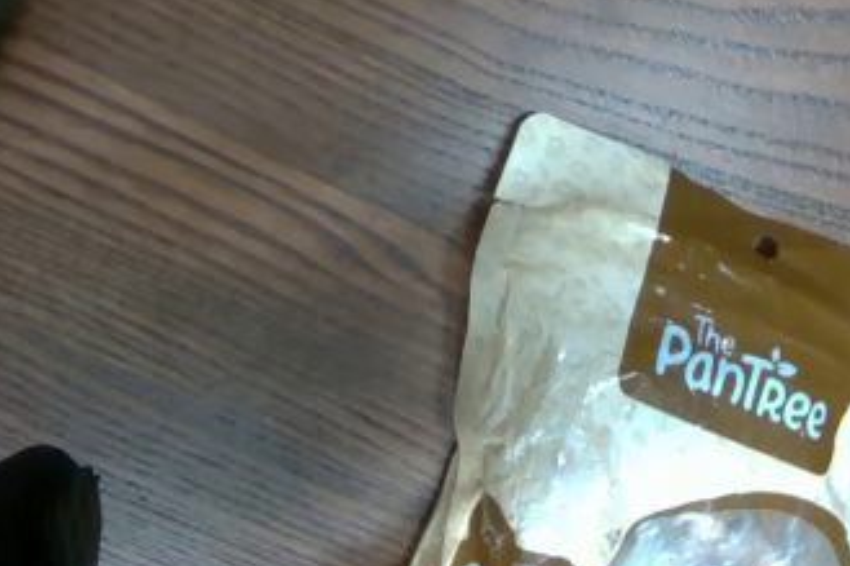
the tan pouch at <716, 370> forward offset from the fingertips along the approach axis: 10.4 centimetres
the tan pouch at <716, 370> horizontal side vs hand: Right
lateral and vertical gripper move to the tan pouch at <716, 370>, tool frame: Right by 6.0 centimetres and down by 6.2 centimetres
